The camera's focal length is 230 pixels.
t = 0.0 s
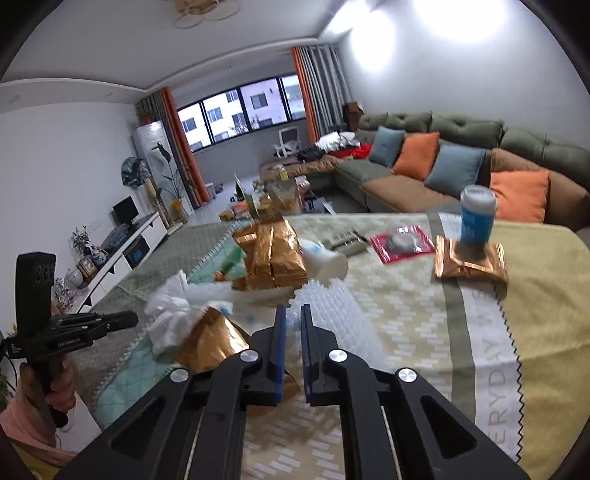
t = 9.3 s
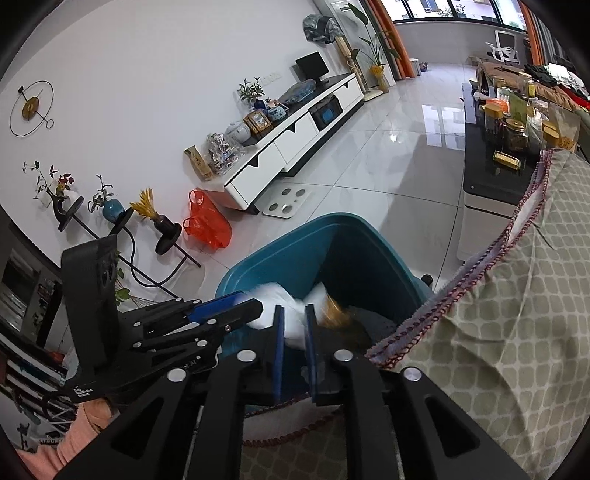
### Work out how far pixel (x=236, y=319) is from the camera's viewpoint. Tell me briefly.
In this image, the depth of pixel (x=236, y=319) is roughly 16.2cm.

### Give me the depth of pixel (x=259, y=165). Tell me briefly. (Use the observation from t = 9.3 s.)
Pixel (x=259, y=165) lies at roughly 144.6cm from the camera.

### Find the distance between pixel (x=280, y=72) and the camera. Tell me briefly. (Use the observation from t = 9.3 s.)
Looking through the camera, pixel (x=280, y=72) is about 162.6cm away.

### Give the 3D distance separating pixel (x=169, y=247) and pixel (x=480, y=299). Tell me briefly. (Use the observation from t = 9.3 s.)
As the crow flies, pixel (x=169, y=247) to pixel (x=480, y=299) is 150.4cm.

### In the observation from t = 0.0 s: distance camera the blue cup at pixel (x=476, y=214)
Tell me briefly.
The blue cup at pixel (x=476, y=214) sits 21.3cm from the camera.

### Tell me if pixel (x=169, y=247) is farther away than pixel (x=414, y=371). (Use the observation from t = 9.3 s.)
yes

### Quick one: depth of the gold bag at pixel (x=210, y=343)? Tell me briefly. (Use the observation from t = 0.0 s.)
In camera coordinates, the gold bag at pixel (x=210, y=343) has a depth of 15.3cm.

